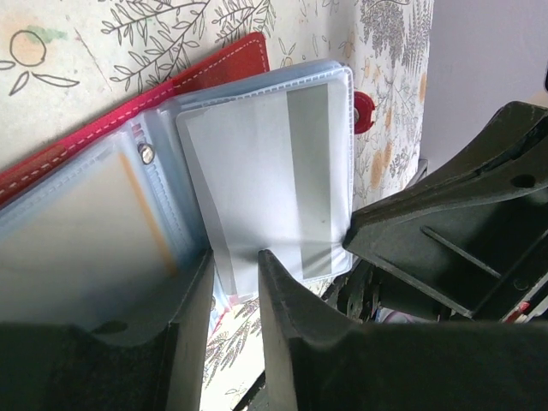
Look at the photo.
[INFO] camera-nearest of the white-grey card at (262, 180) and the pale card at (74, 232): the pale card
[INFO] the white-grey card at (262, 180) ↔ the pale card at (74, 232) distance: 6 centimeters
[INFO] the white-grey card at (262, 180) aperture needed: 6 centimeters
